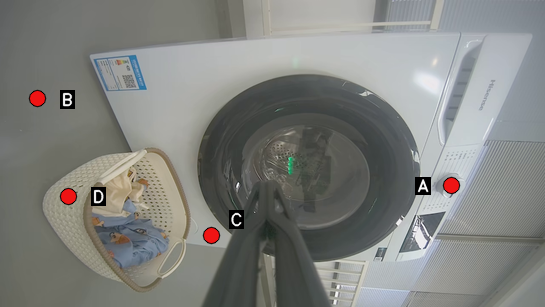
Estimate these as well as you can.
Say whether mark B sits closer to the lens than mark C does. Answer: yes
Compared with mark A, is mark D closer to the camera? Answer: yes
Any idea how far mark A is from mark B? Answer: The straight-line distance between mark A and mark B is 79.1 centimetres.
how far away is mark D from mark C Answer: Measured in 3D, the distance from mark C to mark D is 39.9 centimetres.
